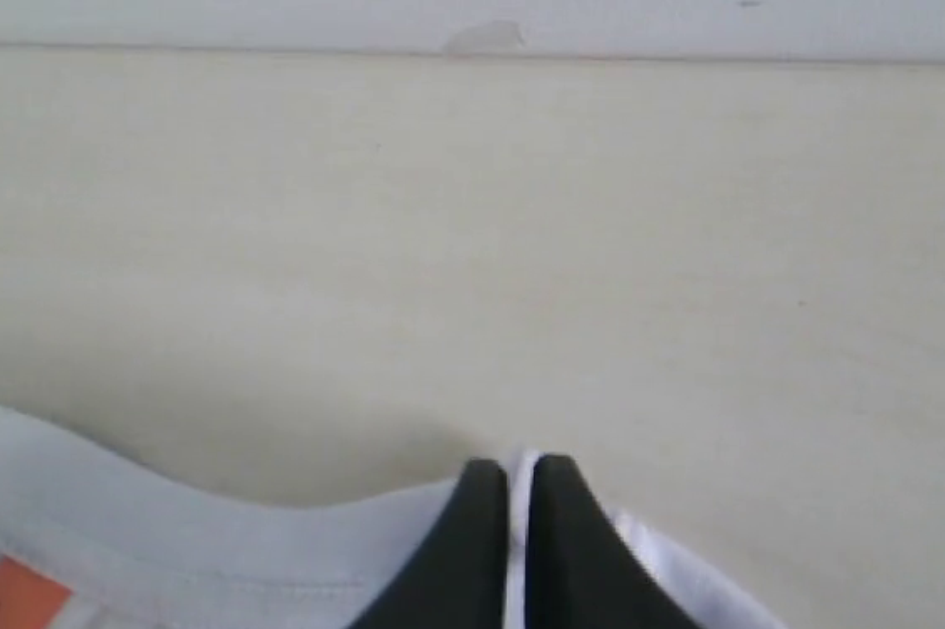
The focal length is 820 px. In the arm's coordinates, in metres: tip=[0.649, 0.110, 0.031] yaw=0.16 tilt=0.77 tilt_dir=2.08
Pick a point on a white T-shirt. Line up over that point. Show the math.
White T-shirt: at (184, 598)
Where the gripper would land: (561, 530)
Gap right in the image ≈ -0.072 m
Gap up in the image ≈ -0.012 m
Image right, in the arm's axes = (cos(yaw), sin(yaw)) = (cos(0.16), sin(0.16)) = (0.987, 0.159)
Image up, in the arm's axes = (-sin(yaw), cos(yaw)) = (-0.159, 0.987)
Move = gap right × image right + gap up × image up = -0.072 × (0.987, 0.159) + (-0.012) × (-0.159, 0.987) = (-0.069, -0.023) m
New position = tip + move = (0.649, 0.110) + (-0.069, -0.023) = (0.580, 0.087) m
Distance to move = √((-0.069)² + (-0.023)²) = 0.073 m
Lined up already (within 0.02 m)? 0.073 ≥ 0.02, so no
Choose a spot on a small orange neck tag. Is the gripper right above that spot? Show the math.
Small orange neck tag: at (25, 599)
Where the gripper would land: (561, 530)
Gap right in the image ≈ -0.104 m
Gap up in the image ≈ -0.013 m
Image right, in the arm's axes = (cos(yaw), sin(yaw)) = (cos(0.16), sin(0.16)) = (0.987, 0.159)
Image up, in the arm's axes = (-sin(yaw), cos(yaw)) = (-0.159, 0.987)
Move = gap right × image right + gap up × image up = -0.104 × (0.987, 0.159) + (-0.013) × (-0.159, 0.987) = (-0.101, -0.029) m
New position = tip + move = (0.649, 0.110) + (-0.101, -0.029) = (0.548, 0.081) m
Distance to move = √((-0.101)² + (-0.029)²) = 0.105 m
Lined up (within 0.02 m)? 0.105 ≥ 0.02, so no
